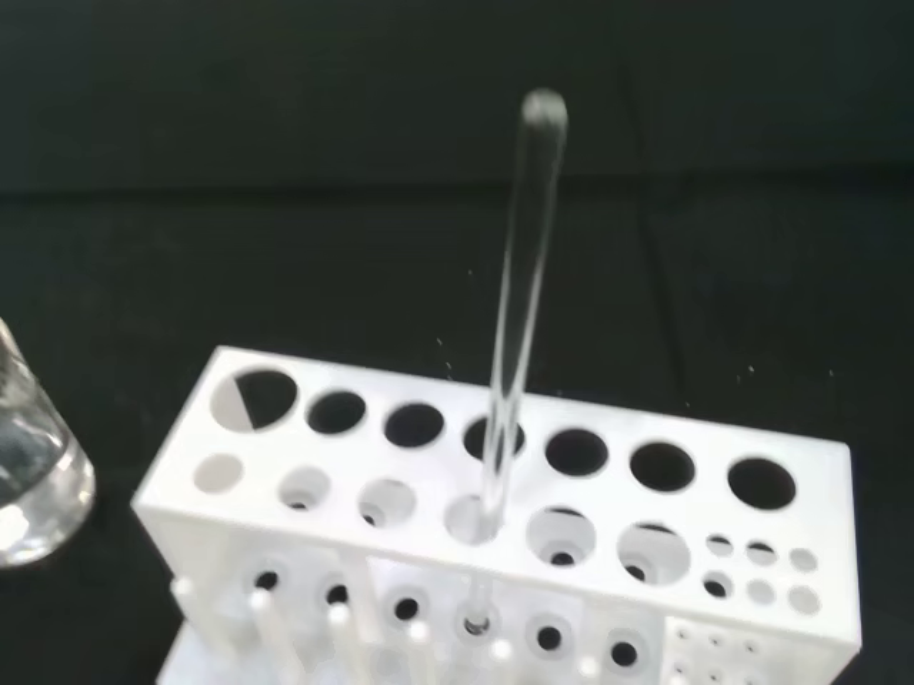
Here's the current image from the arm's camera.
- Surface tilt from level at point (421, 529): 2°
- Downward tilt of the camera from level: 49°
